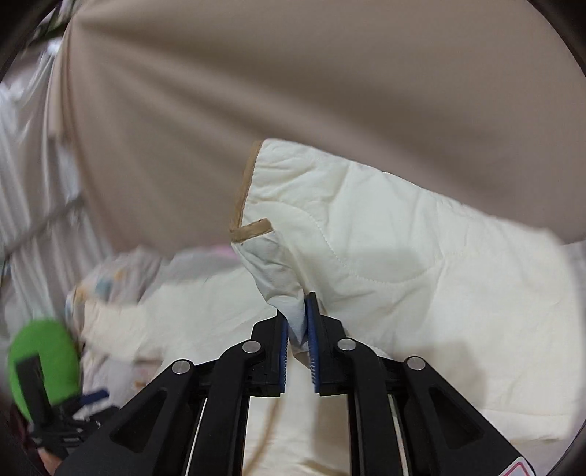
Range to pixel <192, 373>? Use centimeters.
6.2 cm from the camera.
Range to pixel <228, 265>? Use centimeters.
44.9 cm from the camera.
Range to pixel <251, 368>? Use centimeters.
7.1 cm from the camera.
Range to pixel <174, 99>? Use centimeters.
22.3 cm from the camera.
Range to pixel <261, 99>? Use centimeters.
20.2 cm from the camera.
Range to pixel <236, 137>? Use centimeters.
24.9 cm from the camera.
